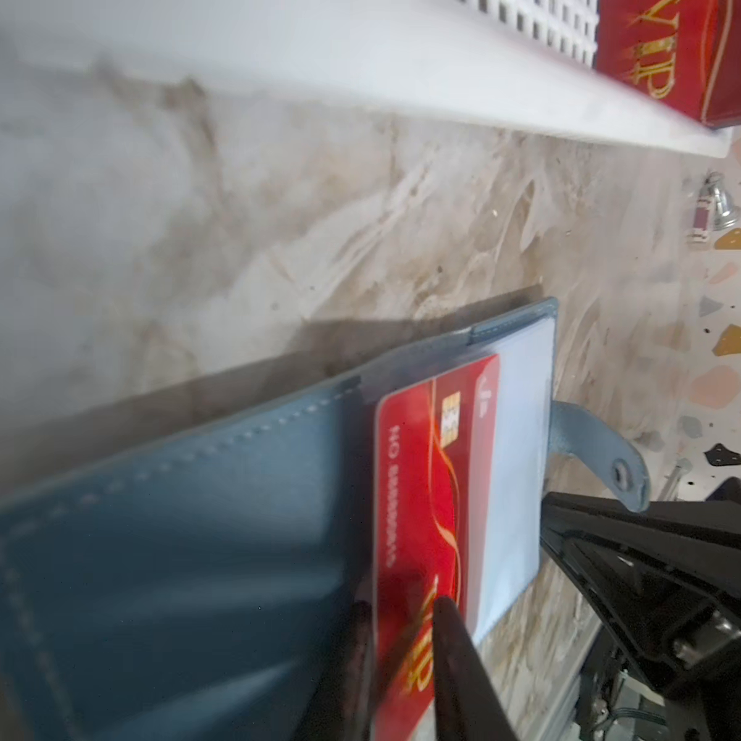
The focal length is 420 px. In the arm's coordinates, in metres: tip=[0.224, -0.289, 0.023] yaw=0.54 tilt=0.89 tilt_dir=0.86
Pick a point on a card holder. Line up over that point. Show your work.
Card holder: at (160, 580)
Spot straight below the gripper: (398, 630)
Gap right in the picture ≈ -0.044 m
Gap up in the picture ≈ 0.032 m
Picture right, in the arm's axes = (cos(yaw), sin(yaw)) = (cos(0.54), sin(0.54)) = (0.858, 0.514)
Picture up, in the arm's axes = (-sin(yaw), cos(yaw)) = (-0.514, 0.858)
Move = gap right × picture right + gap up × picture up = -0.044 × (0.858, 0.514) + 0.032 × (-0.514, 0.858) = (-0.054, 0.005) m
Goal = tip + move = (0.224, -0.289) + (-0.054, 0.005) = (0.170, -0.284) m
Distance to move = √((-0.054)² + 0.005²) = 0.054 m
Lined up to begin with (within 0.02 m)? 0.054 ≥ 0.02, so no
